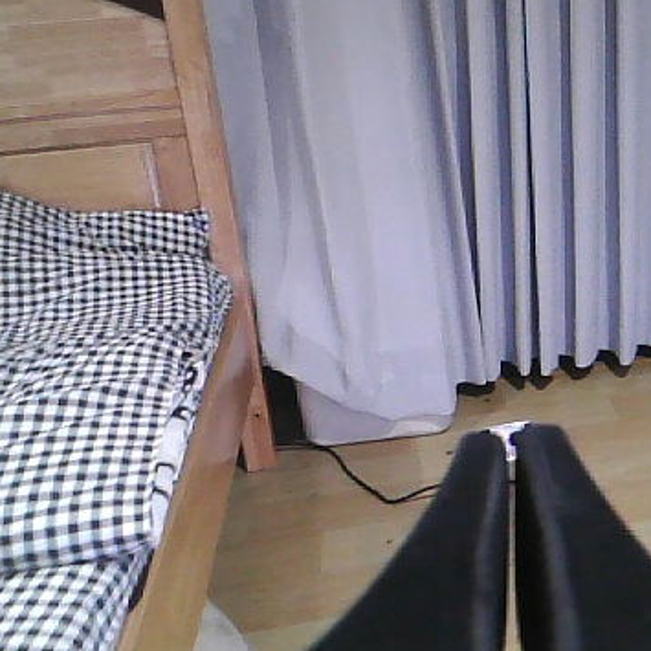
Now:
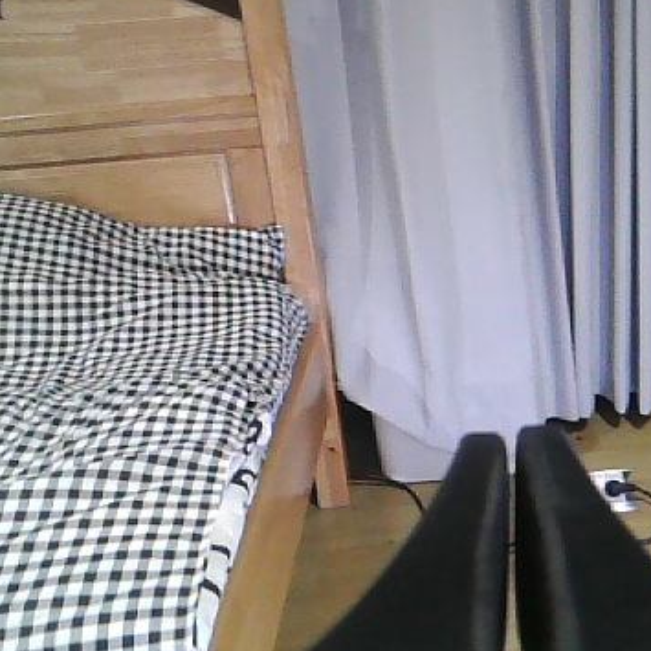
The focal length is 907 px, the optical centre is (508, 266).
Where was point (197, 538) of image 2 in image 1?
[148, 449]
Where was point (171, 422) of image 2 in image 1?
[118, 365]
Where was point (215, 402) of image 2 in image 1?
[155, 349]
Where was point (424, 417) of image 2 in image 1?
[344, 382]
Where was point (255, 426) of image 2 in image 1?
[191, 371]
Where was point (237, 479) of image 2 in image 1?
[177, 413]
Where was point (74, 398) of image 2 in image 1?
[26, 352]
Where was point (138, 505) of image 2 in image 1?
[95, 425]
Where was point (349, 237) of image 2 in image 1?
[269, 219]
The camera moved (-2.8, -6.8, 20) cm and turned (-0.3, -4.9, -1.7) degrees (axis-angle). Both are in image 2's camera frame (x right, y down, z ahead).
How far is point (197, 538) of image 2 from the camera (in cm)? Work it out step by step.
In image 1: (148, 449)
Lens distortion: small
With the camera's turn undone = (148, 449) rotated by (0.3, 4.9, 1.7) degrees = (230, 429)
Disparity in y = 429 - 538 = -109 px
Pixels from centre = 429 - 266 = 163 px
Depth = (focal length * move down - pixels from centre * move ahead) / disparity = (907 * (-6.8) - 163 * 20) / (-109) = (-6167.6 - 3260) / (-109) = -9427.6 / (-109) = 86.5 cm
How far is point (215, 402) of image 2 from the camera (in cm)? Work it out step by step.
In image 1: (155, 349)
Lens distortion: small
With the camera's turn undone = (155, 349) rotated by (0.3, 4.9, 1.7) degrees = (240, 333)
Disparity in y = 333 - 402 = -69 px
Pixels from centre = 333 - 266 = 67 px
Depth = (focal length * move down - pixels from centre * move ahead) / disparity = (907 * (-6.8) - 67 * 20) / (-69) = (-6167.6 - 1340) / (-69) = -7507.6 / (-69) = 108.8 cm
